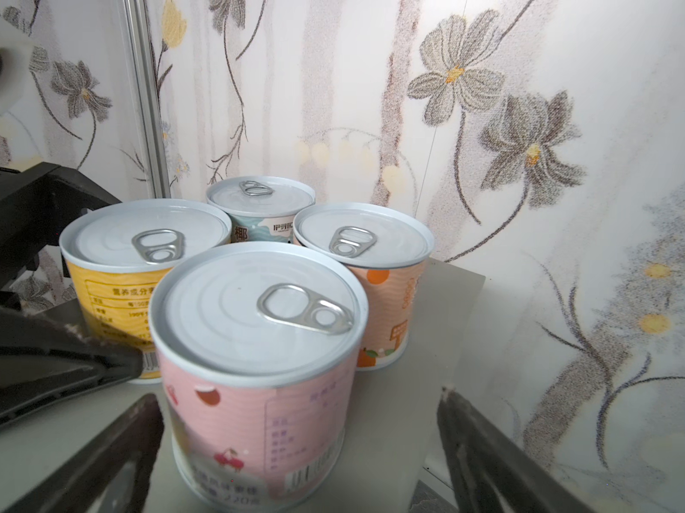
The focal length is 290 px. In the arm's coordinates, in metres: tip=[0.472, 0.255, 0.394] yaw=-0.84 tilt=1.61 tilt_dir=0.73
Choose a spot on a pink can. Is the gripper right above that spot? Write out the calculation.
Pink can: at (259, 355)
Going straight down, the gripper lands at: (296, 411)
Gap right in the image: about -0.012 m
Gap up in the image: about -0.003 m
Image right, in the arm's axes = (cos(yaw), sin(yaw)) = (cos(-0.84), sin(-0.84)) = (0.667, -0.745)
Image up, in the arm's axes = (-sin(yaw), cos(yaw)) = (0.745, 0.667)
Move = gap right * image right + gap up * image up = -0.012 * (0.667, -0.745) + (-0.003) * (0.745, 0.667) = (-0.010, 0.007) m
New position = tip + move = (0.472, 0.255) + (-0.010, 0.007) = (0.462, 0.262) m
Length of the move = sqrt((-0.010)^2 + 0.007^2) = 0.012 m
Lined up (within 0.02 m)? 0.012 < 0.02, so yes
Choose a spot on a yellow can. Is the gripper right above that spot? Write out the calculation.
Yellow can: at (126, 274)
Going straight down, the gripper lands at: (296, 411)
Gap right in the image: about -0.070 m
Gap up in the image: about 0.037 m
Image right, in the arm's axes = (cos(yaw), sin(yaw)) = (cos(-0.84), sin(-0.84)) = (0.667, -0.745)
Image up, in the arm's axes = (-sin(yaw), cos(yaw)) = (0.745, 0.667)
Move = gap right * image right + gap up * image up = -0.070 * (0.667, -0.745) + 0.037 * (0.745, 0.667) = (-0.019, 0.077) m
New position = tip + move = (0.472, 0.255) + (-0.019, 0.077) = (0.453, 0.332) m
Length of the move = sqrt((-0.019)^2 + 0.077^2) = 0.079 m
Lined up (within 0.02 m)? 0.079 >= 0.02, so no
